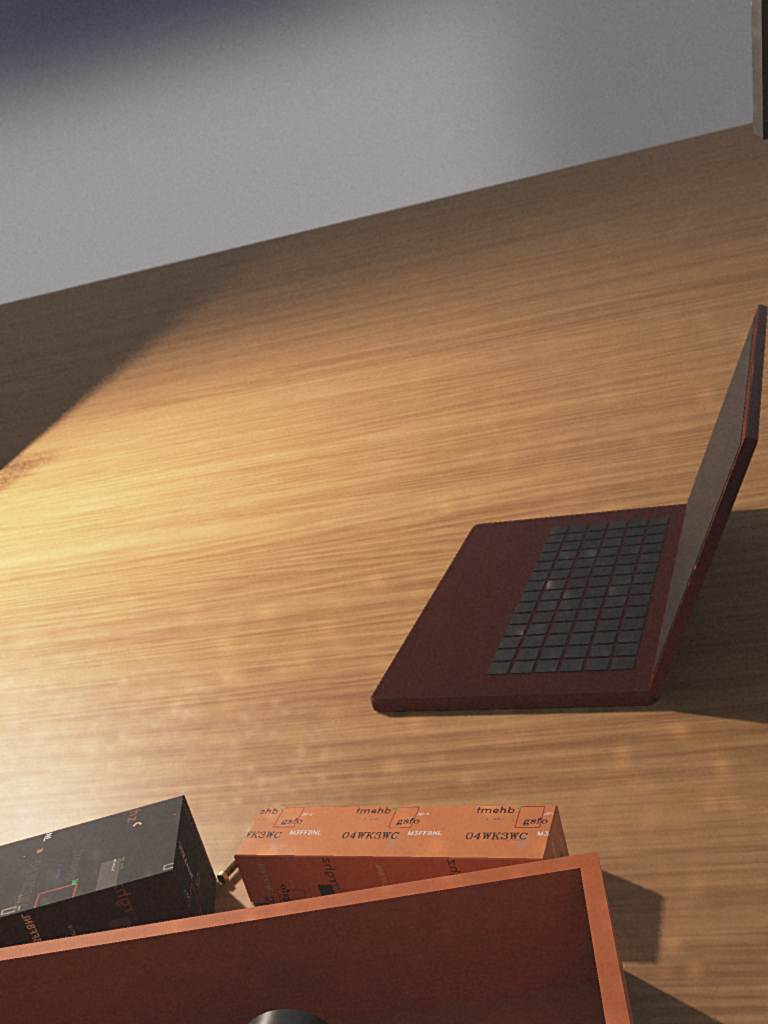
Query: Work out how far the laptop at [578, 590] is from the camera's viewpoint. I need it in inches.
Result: 35.3 inches.
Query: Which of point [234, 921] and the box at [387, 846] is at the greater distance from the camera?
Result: The box at [387, 846].
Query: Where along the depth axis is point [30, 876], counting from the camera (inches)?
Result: 24.4 inches.
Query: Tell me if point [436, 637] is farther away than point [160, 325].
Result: No.
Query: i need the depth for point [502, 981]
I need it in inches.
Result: 20.9 inches.
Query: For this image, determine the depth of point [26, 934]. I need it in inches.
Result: 23.4 inches.
